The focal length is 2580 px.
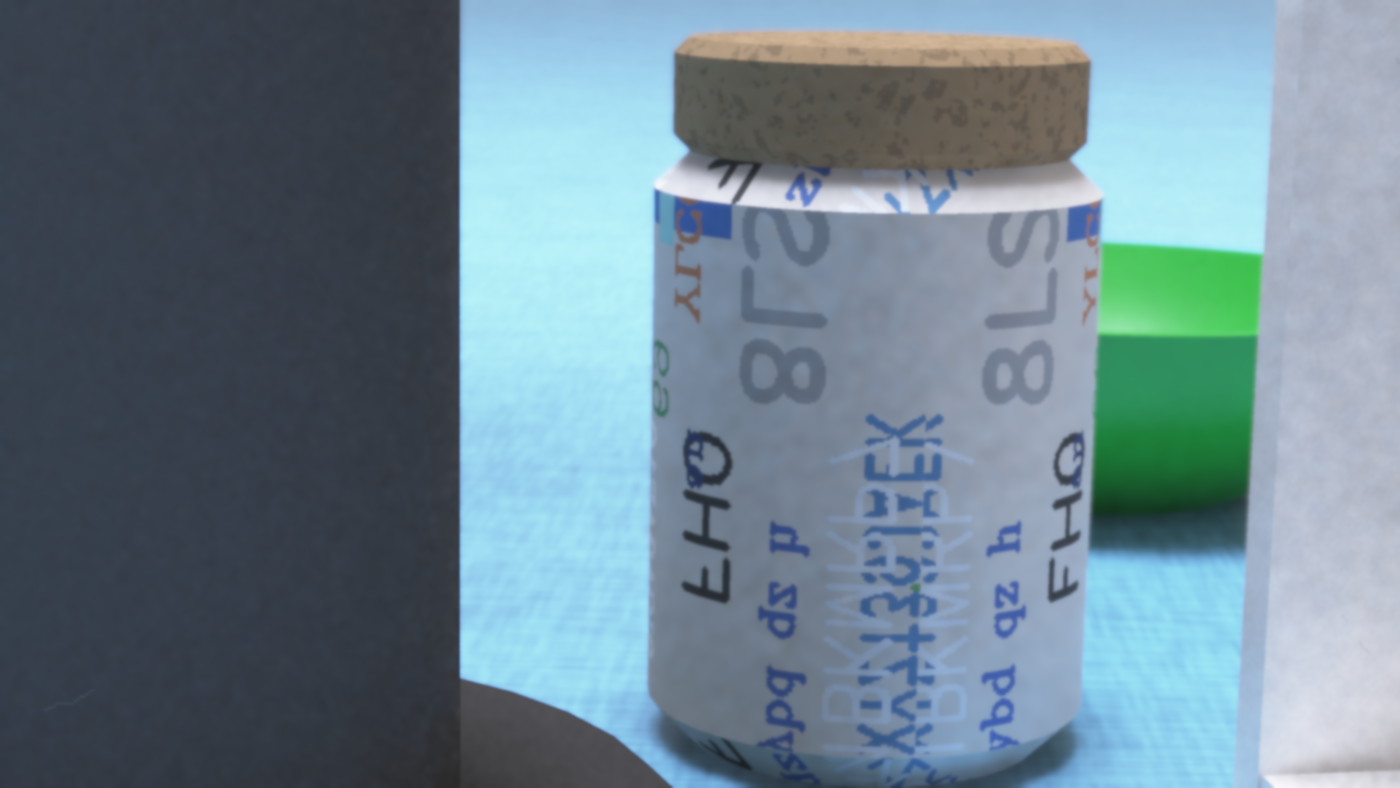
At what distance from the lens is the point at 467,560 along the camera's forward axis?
17.94 inches

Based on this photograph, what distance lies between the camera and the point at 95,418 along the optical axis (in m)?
0.187

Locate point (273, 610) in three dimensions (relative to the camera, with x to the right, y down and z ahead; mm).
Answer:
(-32, 16, 196)

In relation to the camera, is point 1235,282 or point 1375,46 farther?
point 1235,282

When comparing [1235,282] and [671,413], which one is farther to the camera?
[1235,282]

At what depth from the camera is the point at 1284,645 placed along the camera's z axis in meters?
0.319

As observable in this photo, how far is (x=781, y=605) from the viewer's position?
1.089 ft

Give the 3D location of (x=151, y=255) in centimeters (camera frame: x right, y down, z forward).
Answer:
(-4.0, -1.0, 18.6)

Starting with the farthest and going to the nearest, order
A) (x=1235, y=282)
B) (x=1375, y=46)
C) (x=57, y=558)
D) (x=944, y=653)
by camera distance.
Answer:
(x=1235, y=282) → (x=944, y=653) → (x=1375, y=46) → (x=57, y=558)

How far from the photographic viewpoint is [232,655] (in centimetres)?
19.4

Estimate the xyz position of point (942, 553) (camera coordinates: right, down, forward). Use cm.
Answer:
(3.1, 2.0, 32.9)

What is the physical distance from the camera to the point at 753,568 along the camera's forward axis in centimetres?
33.3

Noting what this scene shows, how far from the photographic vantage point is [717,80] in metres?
0.330

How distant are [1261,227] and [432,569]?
0.811m

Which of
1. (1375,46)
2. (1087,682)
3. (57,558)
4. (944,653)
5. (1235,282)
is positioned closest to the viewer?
(57,558)

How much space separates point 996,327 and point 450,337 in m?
0.125

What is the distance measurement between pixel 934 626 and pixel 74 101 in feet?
0.567

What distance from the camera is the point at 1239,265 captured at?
0.573m

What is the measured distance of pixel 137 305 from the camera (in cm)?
18.6

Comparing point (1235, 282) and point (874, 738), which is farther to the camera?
point (1235, 282)

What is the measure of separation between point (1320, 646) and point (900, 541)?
5.4 centimetres

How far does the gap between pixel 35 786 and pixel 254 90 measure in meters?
0.054

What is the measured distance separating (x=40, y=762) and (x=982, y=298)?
16.2cm
